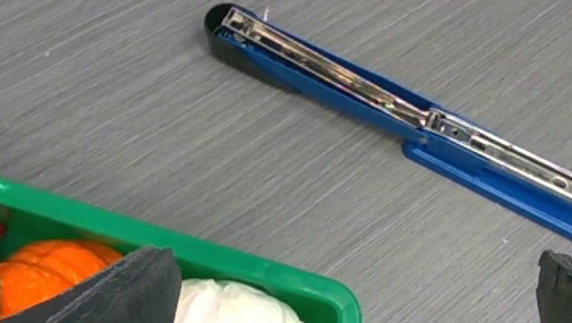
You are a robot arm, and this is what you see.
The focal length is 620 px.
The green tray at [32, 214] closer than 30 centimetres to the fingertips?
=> yes
